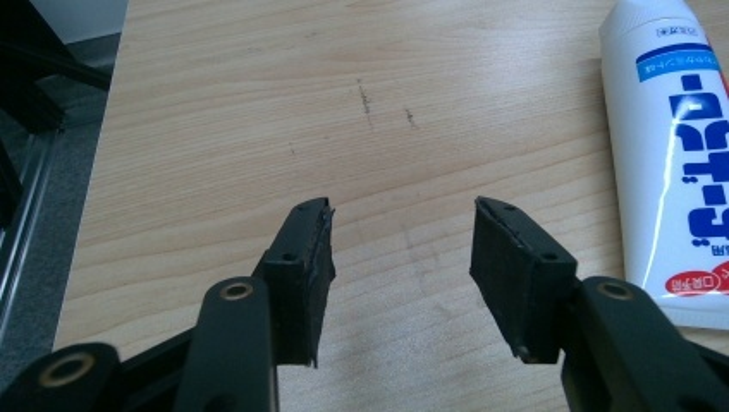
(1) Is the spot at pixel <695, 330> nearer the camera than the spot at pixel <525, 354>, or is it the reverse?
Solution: spot at pixel <525, 354>
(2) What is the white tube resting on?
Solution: The white tube is on the wooden table.
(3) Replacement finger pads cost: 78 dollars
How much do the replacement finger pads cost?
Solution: The replacement finger pads cost 78 dollars.
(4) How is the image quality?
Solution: Fairly clear, slightly grainy
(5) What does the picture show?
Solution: A black two-fingered gripper is held open over a light wooden table, with a white tube with blue lettering at the right.
